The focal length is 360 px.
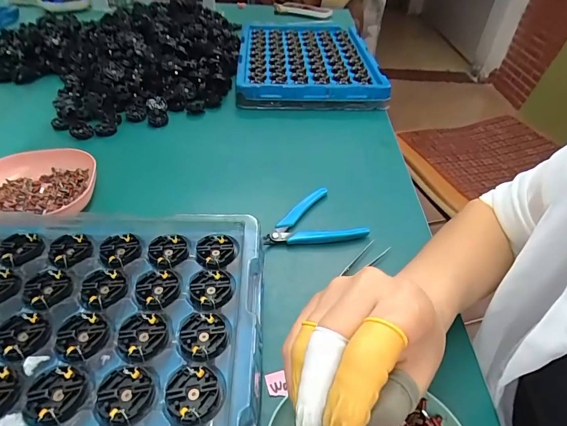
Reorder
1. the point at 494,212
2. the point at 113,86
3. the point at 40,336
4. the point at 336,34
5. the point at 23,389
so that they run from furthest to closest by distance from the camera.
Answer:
1. the point at 336,34
2. the point at 113,86
3. the point at 494,212
4. the point at 40,336
5. the point at 23,389

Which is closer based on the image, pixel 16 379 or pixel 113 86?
pixel 16 379

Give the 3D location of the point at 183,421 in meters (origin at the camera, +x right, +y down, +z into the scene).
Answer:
(-0.057, 0.118, 0.204)

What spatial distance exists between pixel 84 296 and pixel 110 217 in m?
0.07

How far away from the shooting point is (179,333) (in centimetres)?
24.3

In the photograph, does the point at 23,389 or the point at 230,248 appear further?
the point at 230,248

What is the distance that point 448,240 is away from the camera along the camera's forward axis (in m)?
0.32

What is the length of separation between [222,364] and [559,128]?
3.808 feet

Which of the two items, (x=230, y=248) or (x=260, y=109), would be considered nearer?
(x=230, y=248)

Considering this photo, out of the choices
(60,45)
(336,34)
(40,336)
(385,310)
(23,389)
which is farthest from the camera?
(336,34)

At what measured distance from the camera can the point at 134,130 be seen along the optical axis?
57.7 cm

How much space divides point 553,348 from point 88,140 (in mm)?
596

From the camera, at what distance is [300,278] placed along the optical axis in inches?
14.46

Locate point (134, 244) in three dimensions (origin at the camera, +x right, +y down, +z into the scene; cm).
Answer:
(-12.2, 2.6, 29.7)

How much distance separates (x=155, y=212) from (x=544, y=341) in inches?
22.10

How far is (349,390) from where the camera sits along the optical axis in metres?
0.14

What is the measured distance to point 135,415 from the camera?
0.673 ft

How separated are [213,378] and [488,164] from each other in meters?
1.02

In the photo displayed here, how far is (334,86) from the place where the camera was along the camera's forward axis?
2.014 ft

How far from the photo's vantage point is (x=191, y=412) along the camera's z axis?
208 millimetres

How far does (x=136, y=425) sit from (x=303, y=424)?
0.11 meters

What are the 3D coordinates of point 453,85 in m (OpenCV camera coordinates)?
(1.155, -0.865, 2.468)

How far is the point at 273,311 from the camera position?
0.33m
